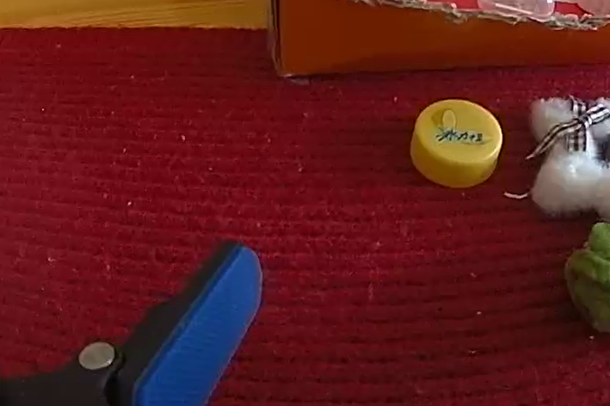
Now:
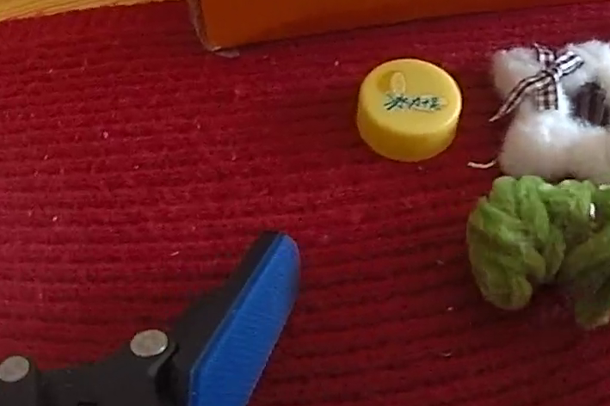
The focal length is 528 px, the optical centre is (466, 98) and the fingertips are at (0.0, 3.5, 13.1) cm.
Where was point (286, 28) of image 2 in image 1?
[354, 64]
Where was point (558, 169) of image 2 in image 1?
[583, 203]
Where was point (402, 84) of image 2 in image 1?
[452, 120]
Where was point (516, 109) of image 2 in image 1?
[549, 149]
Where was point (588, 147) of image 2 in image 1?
[609, 186]
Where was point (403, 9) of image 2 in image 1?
[457, 56]
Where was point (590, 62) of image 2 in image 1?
out of view
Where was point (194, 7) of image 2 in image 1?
[273, 37]
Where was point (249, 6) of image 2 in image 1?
[324, 41]
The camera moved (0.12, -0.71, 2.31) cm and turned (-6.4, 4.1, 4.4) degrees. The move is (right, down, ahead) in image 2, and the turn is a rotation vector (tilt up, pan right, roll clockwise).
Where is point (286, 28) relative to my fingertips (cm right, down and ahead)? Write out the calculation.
Match in image 1: (354, 64)
Lens distortion: too large to triangulate
Depth by eye: about 16.2 cm
Right of the camera: about -5.8 cm
Down from the camera: about -2.2 cm
Offset = (right, down, depth) - fingertips = (-5.8, -2.2, 16.2) - (0.0, 3.5, 13.1) = (-5.8, -5.7, 3.1) cm
Between the fingers? no
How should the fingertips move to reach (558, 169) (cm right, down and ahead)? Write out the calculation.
Match in image 1: (583, 203)
Lens distortion: too large to triangulate
Depth by eye: about 14.3 cm
Right of the camera = (x - centre x) * depth / focal length = (558 - 466) * 14.3 / 528 = 2.5 cm
Down from the camera = (y - centre y) * depth / focal length = (169 - 98) * 14.3 / 528 = 1.9 cm
Offset = (right, down, depth) - fingertips = (2.5, 1.9, 14.3) - (0.0, 3.5, 13.1) = (2.5, -1.6, 1.2) cm
Between the fingers? no
